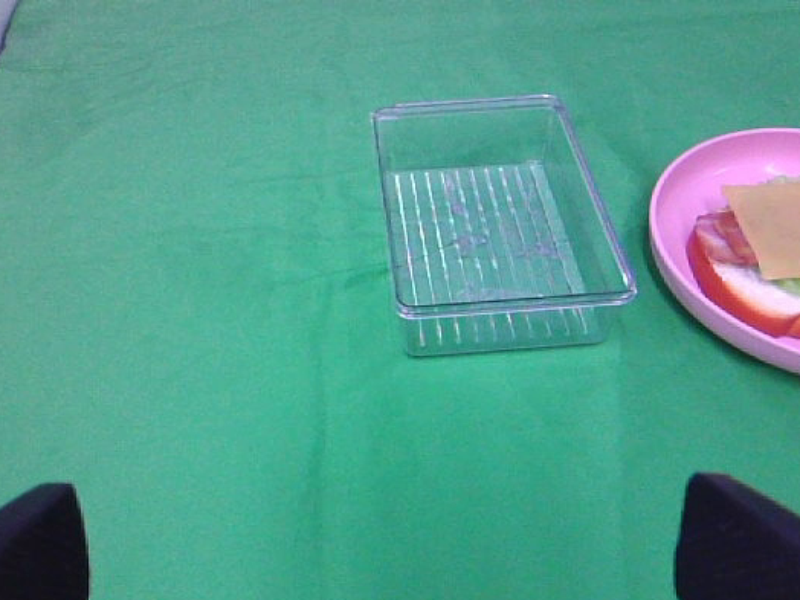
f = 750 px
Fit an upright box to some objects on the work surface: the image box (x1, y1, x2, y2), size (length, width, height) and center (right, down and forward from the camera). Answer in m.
1. clear plastic container: [373, 95, 637, 356]; [0.191, 0.132, 0.048]; [0.056, -0.052, 0.490] m

